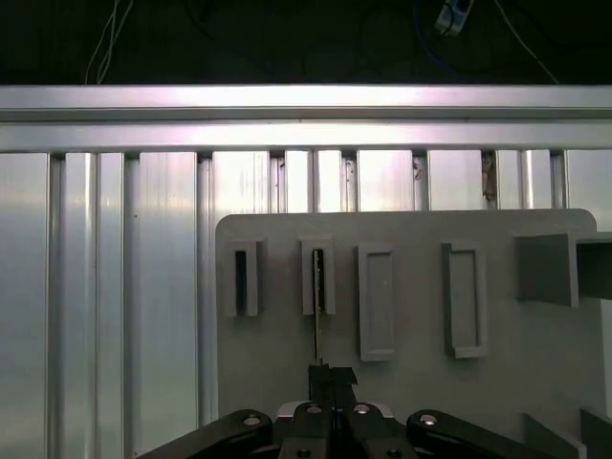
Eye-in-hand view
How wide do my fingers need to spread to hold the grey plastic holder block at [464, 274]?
About 2.0 cm.

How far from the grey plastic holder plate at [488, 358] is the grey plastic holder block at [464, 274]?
About 4.8 cm.

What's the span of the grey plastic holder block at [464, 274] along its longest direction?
About 5.9 cm.

